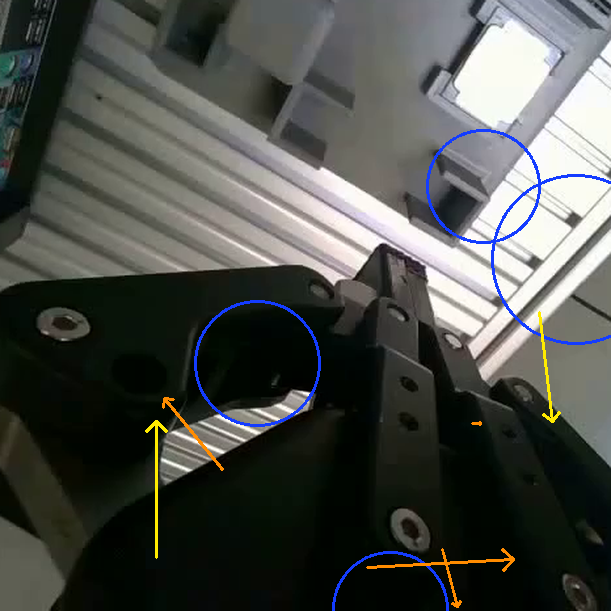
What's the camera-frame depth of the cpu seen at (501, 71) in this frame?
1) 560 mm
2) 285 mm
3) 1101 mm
2
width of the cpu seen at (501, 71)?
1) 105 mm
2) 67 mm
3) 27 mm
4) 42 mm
4
